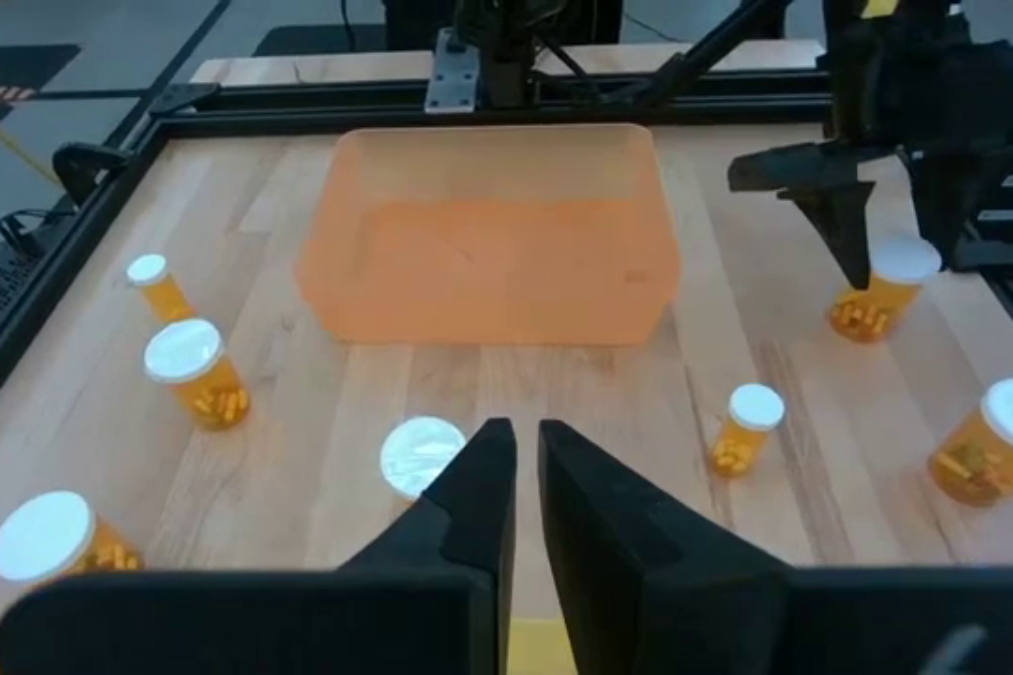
From the camera's viewpoint, should the small bottle at x=190, y=366 be moved right or left to close the sideways gap to the round cap at x=423, y=443? -> right
Which direction, right or left, in the image should the white cap at x=44, y=535 be carried to place it onto the round cap at x=423, y=443? -> right
A hand reaching in from which edge of the photo is more likely to knock the white cap at x=44, y=535, right or left? -> left
